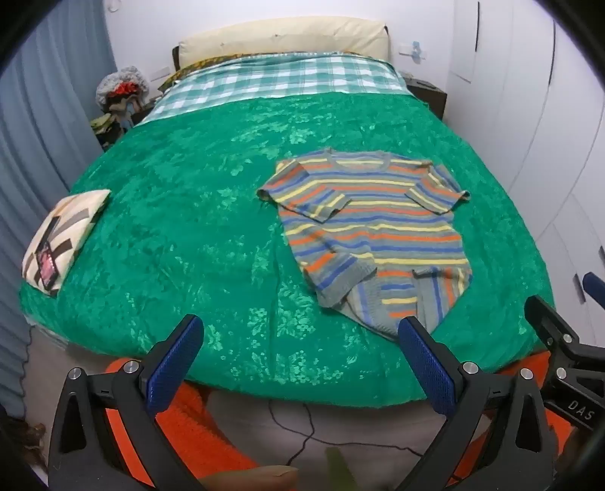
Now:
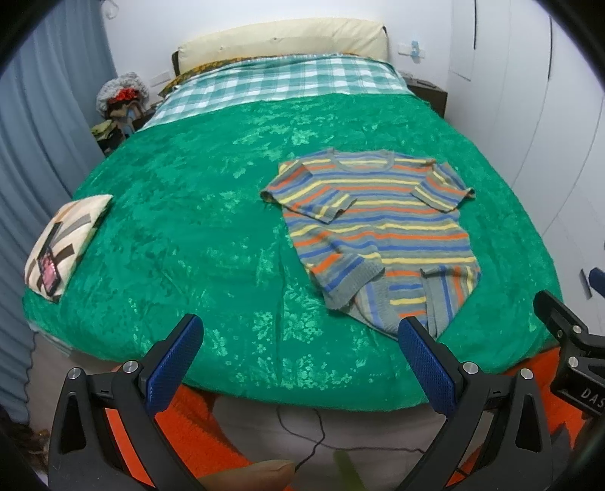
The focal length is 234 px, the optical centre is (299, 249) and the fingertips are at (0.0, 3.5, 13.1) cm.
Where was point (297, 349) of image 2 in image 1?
[290, 345]
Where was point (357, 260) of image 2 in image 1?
[350, 259]
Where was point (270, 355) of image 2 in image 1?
[264, 351]
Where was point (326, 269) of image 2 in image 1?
[320, 268]
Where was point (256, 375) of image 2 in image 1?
[250, 370]
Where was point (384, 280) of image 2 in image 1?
[376, 280]
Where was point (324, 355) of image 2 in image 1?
[317, 351]
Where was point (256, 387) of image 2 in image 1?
[250, 381]
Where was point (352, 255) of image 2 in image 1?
[345, 255]
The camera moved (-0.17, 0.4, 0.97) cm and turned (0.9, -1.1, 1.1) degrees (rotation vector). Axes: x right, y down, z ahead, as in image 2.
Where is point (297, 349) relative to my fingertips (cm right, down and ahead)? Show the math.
In image 1: (290, 345)
Lens distortion: small
Corrected for the turn = (290, 345) rotated by (-0.9, 1.1, -1.1) degrees = (296, 349)
Parallax in x = 296 - 297 = -1 px, too small to triangulate
Depth ≈ 31.7 cm
Right of the camera ≈ -0.2 cm
Down from the camera ≈ 14.5 cm
From the fingertips = (right, down, depth) - fingertips = (-0.2, 14.5, 31.7) - (0.0, 3.5, 13.1) = (-0.2, 11.0, 18.6) cm
Would the fingertips close on that exact spot? no
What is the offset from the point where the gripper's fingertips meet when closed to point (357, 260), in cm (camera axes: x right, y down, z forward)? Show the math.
In image 1: (350, 259)
Lens distortion: small
Corrected for the turn = (350, 259) rotated by (-0.9, 1.1, -1.1) degrees = (355, 262)
Parallax in x = 355 - 357 = -2 px, too small to triangulate
Depth ≈ 34.9 cm
Right of the camera ≈ 8.8 cm
Down from the camera ≈ 1.6 cm
From the fingertips = (right, down, depth) - fingertips = (8.8, 1.6, 34.9) - (0.0, 3.5, 13.1) = (8.8, -1.9, 21.8) cm
Would the fingertips close on that exact spot? no
